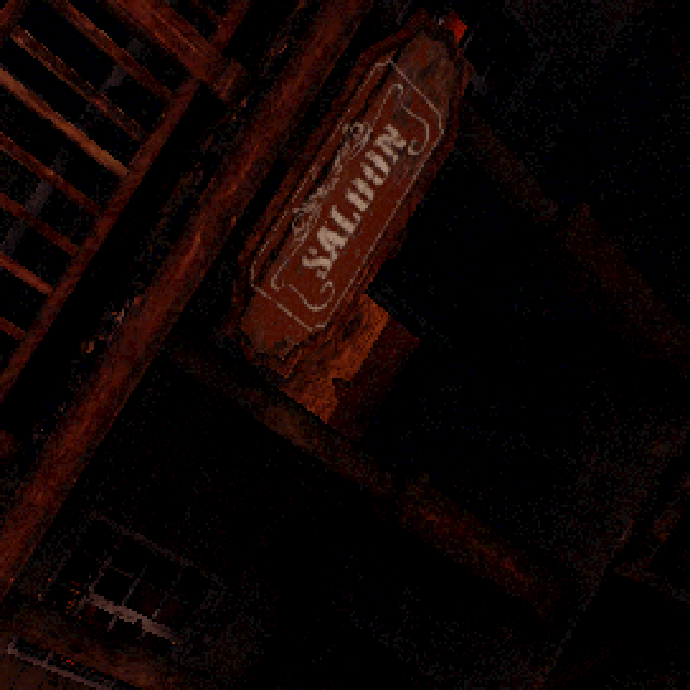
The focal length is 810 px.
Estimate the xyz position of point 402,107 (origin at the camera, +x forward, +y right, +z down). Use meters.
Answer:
(4.11, 0.25, -1.07)

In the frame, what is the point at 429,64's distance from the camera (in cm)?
417

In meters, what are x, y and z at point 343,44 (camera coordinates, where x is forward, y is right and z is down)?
(3.91, -0.03, -1.29)

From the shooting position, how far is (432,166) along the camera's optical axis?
4.21 m

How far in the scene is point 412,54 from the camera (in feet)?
13.5

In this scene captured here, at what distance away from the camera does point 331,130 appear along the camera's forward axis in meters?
3.92

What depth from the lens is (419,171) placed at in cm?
419

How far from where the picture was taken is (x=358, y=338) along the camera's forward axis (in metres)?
10.0

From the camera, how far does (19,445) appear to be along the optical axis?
3.39m

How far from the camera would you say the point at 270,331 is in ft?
12.6

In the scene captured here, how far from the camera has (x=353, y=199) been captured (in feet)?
13.2

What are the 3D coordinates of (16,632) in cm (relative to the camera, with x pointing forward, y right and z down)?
(385, -168, 148)
